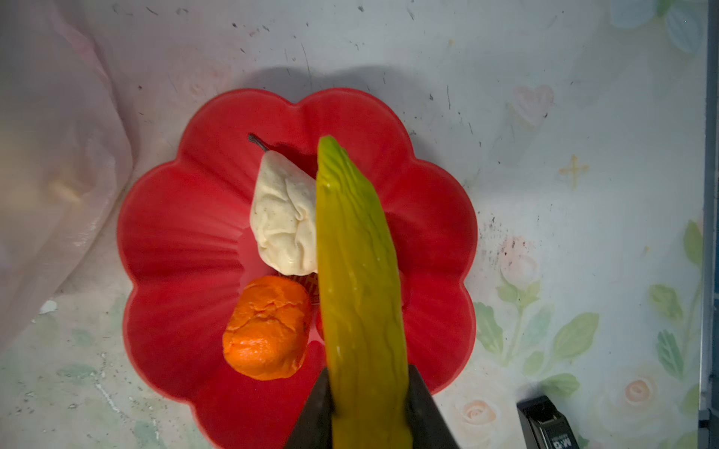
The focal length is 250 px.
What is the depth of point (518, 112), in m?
0.222
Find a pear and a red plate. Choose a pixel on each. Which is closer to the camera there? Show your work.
Pear: at (284, 222), depth ≈ 15.9 cm
Red plate: at (175, 233), depth ≈ 19.2 cm
Depths: 15.9 < 19.2
Closer: pear
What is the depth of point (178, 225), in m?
0.193
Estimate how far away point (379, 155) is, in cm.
18.6
